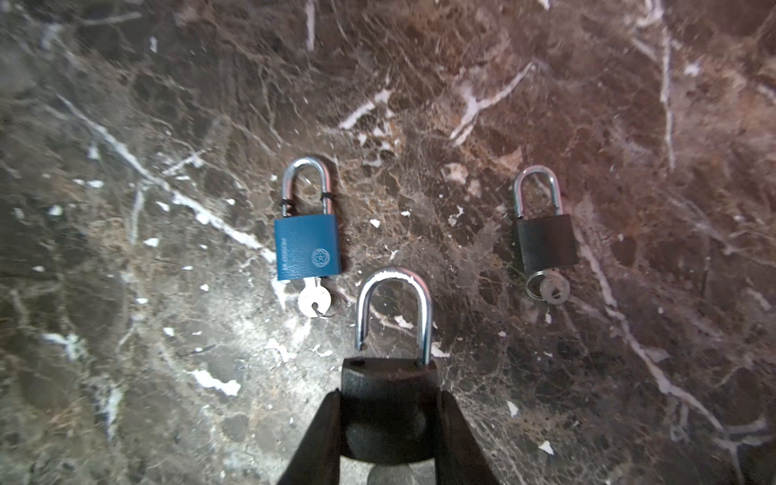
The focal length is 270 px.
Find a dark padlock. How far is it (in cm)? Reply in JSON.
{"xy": [389, 388], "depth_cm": 8.2}
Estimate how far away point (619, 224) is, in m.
0.17
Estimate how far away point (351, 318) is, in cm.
16.8
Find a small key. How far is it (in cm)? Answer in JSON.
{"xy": [313, 294], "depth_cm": 16.2}
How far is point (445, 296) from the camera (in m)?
0.17
